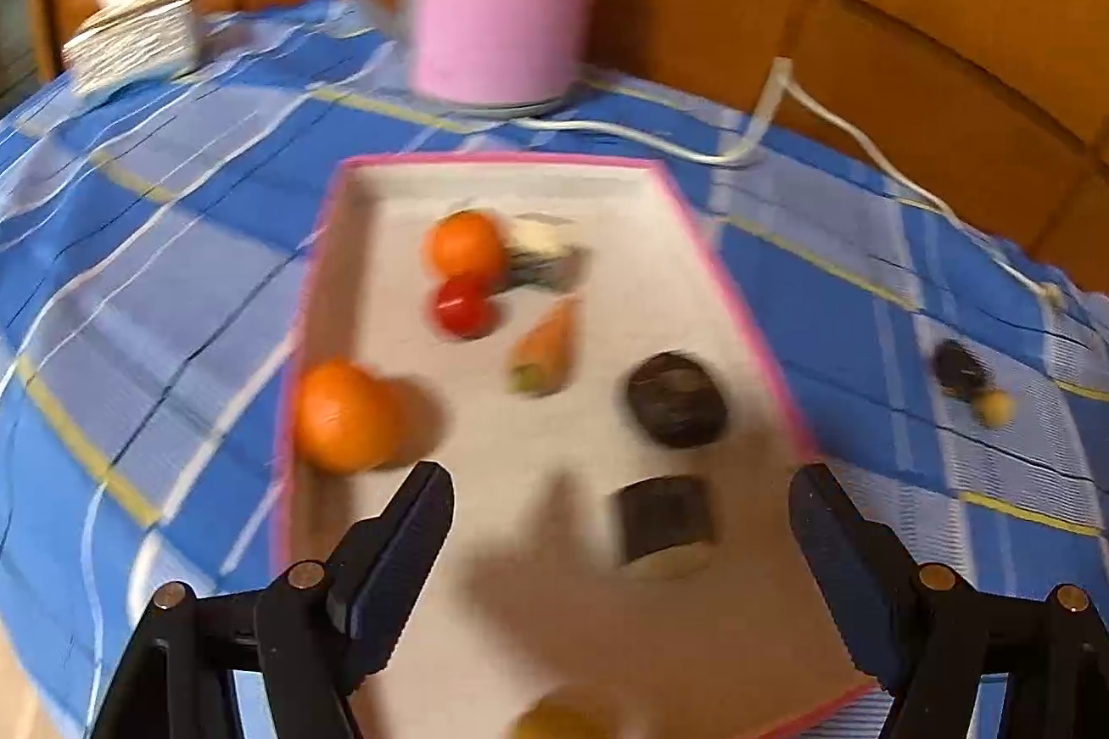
Prompt: At what distance from the camera does the glossy tomato at (461, 306) appear?
Response: The estimated depth of the glossy tomato at (461, 306) from the camera is 211 mm.

Prompt: Estimate the dark lumpy round fruit at (673, 399)'s real width, not how big it looks in the image.
Response: The breadth of the dark lumpy round fruit at (673, 399) is about 35 mm.

Prompt: What width must the gripper clear to close on the glossy tomato at (461, 306)?
Response: Measured across, the glossy tomato at (461, 306) comes to 27 mm.

Prompt: How far away from the viewer does the shallow pink-walled tray at (719, 663) sit?
Response: In this image, the depth of the shallow pink-walled tray at (719, 663) is roughly 153 mm.

Prompt: Straight-line distance, the shallow pink-walled tray at (719, 663) to the glossy tomato at (461, 306)?
Response: The estimated distance from the glossy tomato at (461, 306) to the shallow pink-walled tray at (719, 663) is 172 mm.

